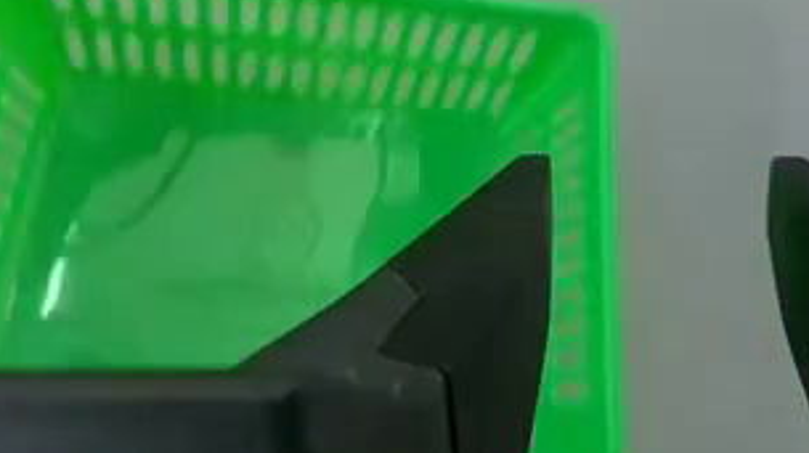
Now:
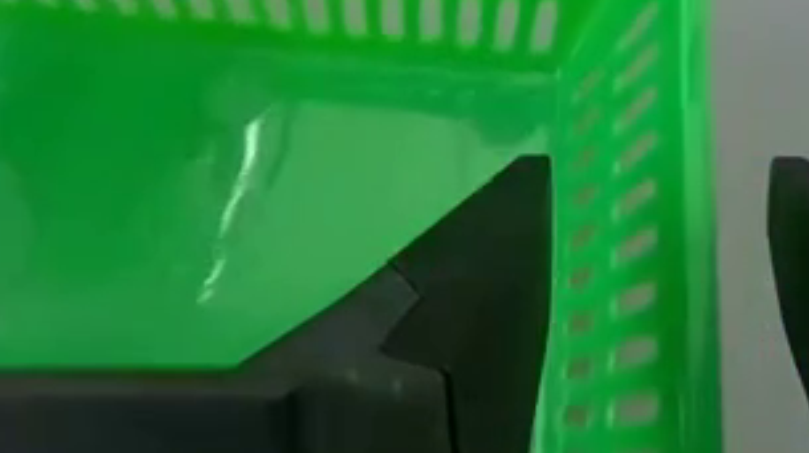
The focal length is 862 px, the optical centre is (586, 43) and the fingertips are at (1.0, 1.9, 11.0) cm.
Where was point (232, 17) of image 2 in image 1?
[293, 87]
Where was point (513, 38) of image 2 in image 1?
[479, 106]
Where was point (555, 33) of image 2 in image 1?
[506, 104]
